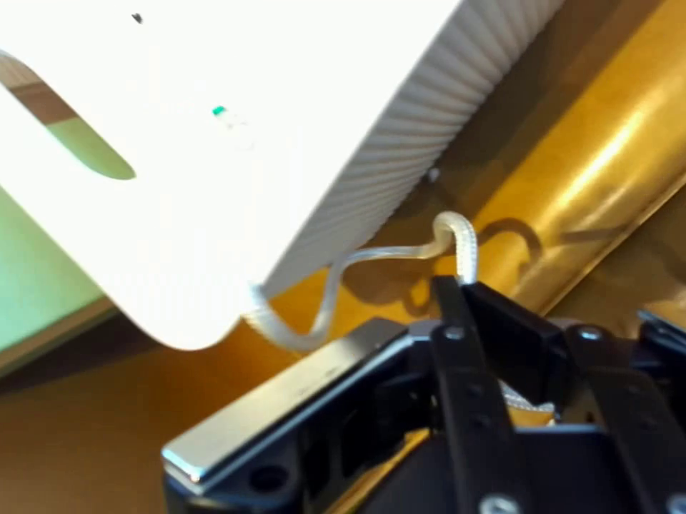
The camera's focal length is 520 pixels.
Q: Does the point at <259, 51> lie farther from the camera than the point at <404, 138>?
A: Yep
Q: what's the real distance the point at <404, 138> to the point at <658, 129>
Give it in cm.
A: The point at <658, 129> lies at a distance from the point at <404, 138> of about 14.1 centimetres.
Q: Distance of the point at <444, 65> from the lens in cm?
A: The point at <444, 65> is at a depth of 16.2 centimetres.
